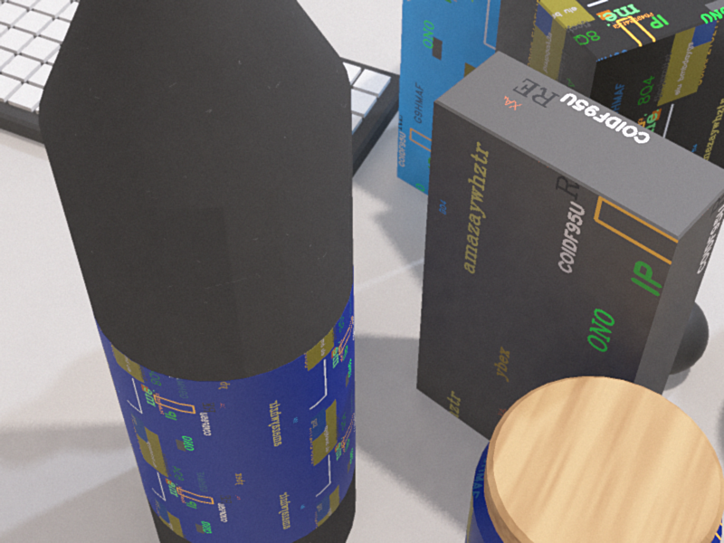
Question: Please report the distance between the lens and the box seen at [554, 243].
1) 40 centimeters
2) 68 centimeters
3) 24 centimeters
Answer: 1

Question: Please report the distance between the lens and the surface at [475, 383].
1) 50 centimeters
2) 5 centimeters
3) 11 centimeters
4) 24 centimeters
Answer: 1

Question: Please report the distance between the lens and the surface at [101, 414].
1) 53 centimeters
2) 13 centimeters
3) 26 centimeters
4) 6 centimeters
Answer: 1

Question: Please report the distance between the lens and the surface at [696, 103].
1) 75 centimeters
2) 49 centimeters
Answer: 2

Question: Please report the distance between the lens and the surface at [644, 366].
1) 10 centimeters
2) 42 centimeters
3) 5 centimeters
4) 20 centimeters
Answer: 2

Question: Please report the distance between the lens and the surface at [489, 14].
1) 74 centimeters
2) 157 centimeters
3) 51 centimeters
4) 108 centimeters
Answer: 3

